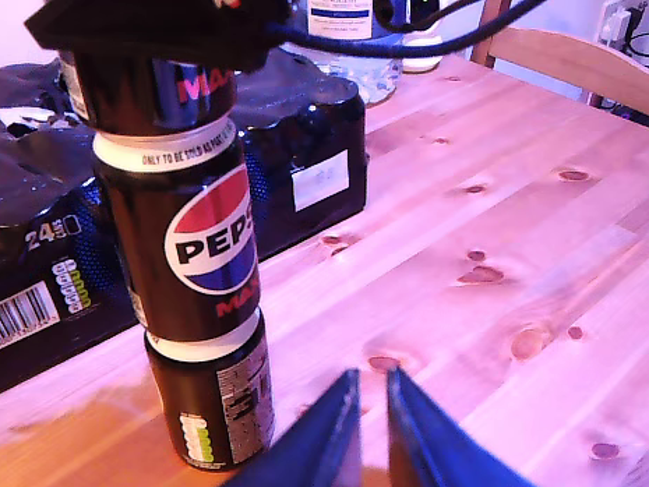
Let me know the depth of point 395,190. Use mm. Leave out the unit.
635
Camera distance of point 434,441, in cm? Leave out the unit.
9.6
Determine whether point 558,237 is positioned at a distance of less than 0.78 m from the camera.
yes
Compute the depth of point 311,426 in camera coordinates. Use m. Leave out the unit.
0.104
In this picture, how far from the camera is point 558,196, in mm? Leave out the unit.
621
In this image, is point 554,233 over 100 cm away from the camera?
no
